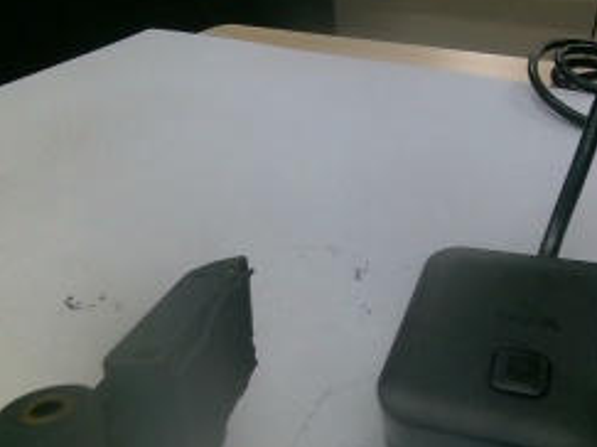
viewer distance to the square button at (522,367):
12 centimetres
